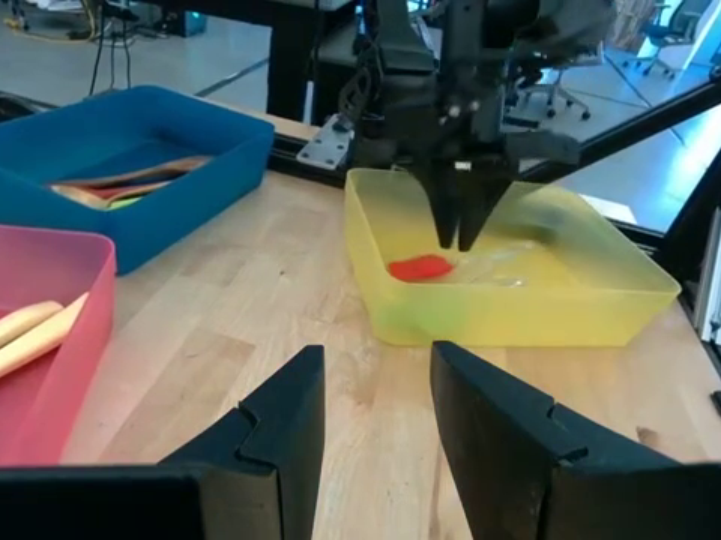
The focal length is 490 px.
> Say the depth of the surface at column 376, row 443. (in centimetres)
30.9
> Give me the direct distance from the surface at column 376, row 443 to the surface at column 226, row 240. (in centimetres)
24.5
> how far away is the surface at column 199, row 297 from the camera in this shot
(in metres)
0.385
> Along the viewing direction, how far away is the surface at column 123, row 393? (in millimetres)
300
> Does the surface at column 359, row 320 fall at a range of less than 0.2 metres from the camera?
No
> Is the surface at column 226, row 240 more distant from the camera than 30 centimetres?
Yes
